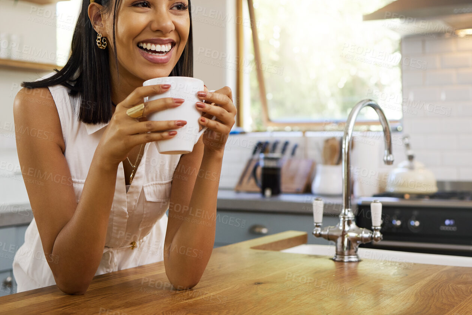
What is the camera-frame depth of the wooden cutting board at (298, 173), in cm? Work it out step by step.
Opposite edges: (297, 157), (297, 193)
True span parallel to the image plane ≈ 21.1 cm
Span in pixels = 193 - 157 = 36 px
Focal length ≈ 590 px
Depth = focal length × true span / span in pixels = 590 × 21.1 / 36 = 345.8 cm
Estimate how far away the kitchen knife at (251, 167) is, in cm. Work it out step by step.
Opposite edges: (258, 141), (253, 191)
True span parallel to the image plane ≈ 31.7 cm
Span in pixels = √((258 - 253)² + (191 - 141)²) = 50 px
Depth = focal length × true span / span in pixels = 590 × 31.7 / 50 = 374.1 cm
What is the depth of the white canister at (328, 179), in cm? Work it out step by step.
Opposite edges: (311, 184), (342, 184)
True span parallel to the image plane ≈ 17.0 cm
Span in pixels = 342 - 311 = 31 px
Depth = focal length × true span / span in pixels = 590 × 17.0 / 31 = 323.5 cm
